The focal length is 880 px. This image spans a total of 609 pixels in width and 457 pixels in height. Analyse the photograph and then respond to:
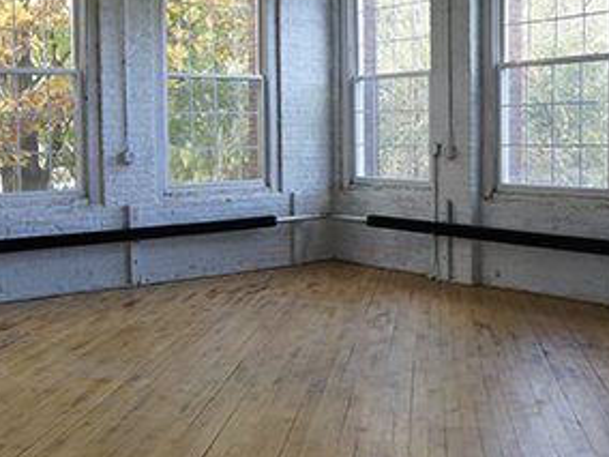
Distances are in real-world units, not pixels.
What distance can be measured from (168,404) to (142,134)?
3.57 metres

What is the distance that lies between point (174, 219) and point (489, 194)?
2684 mm

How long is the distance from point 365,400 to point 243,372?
2.67 ft

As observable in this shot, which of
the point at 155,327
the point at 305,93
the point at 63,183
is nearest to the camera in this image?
the point at 155,327

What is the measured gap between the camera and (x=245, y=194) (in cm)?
806

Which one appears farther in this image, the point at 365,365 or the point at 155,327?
the point at 155,327

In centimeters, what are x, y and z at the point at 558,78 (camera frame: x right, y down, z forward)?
(194, -115, 661)

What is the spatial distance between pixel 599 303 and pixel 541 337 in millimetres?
1181

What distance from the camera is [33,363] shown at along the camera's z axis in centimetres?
502

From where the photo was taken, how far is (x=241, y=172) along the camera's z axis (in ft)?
26.6

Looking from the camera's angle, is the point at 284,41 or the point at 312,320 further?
the point at 284,41

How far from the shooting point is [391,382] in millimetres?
4545

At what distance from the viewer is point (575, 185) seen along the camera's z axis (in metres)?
6.56

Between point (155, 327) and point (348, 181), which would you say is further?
point (348, 181)

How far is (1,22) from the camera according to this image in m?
6.65

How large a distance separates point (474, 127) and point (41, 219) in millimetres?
3549

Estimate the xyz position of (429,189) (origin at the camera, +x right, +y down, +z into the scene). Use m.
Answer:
(1.10, -0.34, 7.63)

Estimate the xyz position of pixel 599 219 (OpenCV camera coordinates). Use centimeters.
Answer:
(213, -6, 631)

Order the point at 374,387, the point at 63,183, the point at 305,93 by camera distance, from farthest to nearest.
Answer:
1. the point at 305,93
2. the point at 63,183
3. the point at 374,387

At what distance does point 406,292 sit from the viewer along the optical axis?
699 cm

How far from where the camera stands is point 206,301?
674cm

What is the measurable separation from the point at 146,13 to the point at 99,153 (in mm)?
1246

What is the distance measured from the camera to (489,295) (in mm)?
6849
